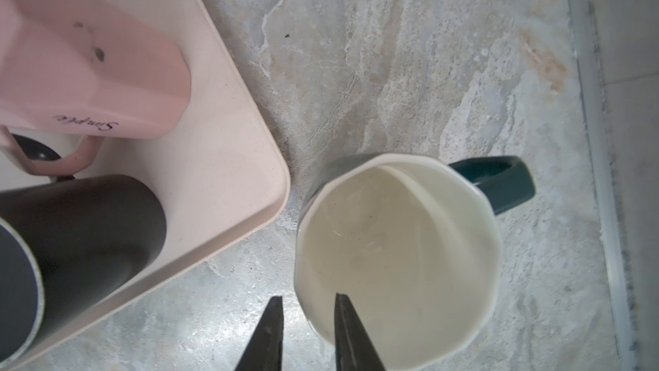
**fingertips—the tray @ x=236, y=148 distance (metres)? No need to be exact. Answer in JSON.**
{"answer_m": 0.15}

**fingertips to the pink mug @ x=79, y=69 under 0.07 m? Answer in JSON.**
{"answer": false}

